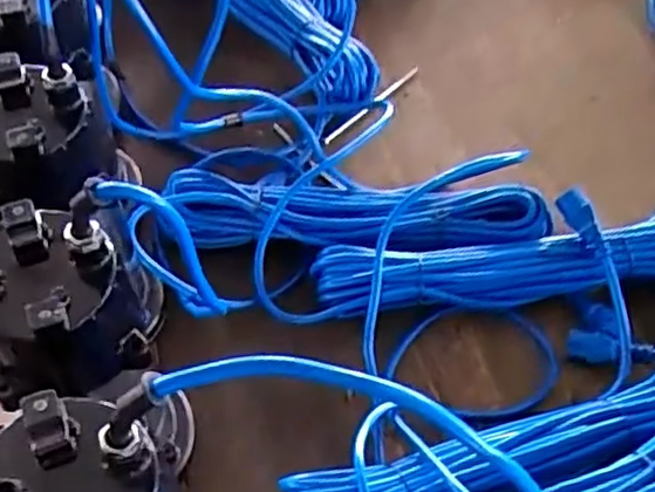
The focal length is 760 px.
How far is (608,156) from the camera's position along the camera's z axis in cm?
88.8

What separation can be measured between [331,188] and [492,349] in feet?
0.681

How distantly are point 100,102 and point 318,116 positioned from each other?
9.29 inches

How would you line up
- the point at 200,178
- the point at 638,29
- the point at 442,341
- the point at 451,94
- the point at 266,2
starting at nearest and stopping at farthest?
the point at 442,341, the point at 200,178, the point at 266,2, the point at 451,94, the point at 638,29

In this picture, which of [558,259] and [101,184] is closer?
[101,184]

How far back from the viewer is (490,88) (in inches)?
35.57

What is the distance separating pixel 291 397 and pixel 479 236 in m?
0.221

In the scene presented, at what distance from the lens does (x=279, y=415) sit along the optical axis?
2.024 feet

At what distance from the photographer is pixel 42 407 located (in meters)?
0.340

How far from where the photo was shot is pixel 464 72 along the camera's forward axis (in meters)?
0.929

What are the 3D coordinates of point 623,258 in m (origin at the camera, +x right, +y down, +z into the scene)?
(0.250, 0.012, 0.667)

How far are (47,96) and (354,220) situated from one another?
0.299 metres

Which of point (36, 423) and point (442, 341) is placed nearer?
point (36, 423)

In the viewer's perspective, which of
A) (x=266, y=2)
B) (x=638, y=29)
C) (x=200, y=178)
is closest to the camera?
(x=200, y=178)

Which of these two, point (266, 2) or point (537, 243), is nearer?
point (537, 243)

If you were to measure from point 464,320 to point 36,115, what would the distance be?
0.375 metres

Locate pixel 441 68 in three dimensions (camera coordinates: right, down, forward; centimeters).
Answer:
(13.2, -20.6, 93.7)

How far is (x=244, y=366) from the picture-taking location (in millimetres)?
296

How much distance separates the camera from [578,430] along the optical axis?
56.1cm

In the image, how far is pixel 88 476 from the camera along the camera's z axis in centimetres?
33.6

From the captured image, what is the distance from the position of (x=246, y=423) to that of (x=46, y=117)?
28.8 cm

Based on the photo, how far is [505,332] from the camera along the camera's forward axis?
64.8 cm

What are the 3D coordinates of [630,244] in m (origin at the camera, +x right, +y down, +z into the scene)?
(0.256, 0.001, 0.670)
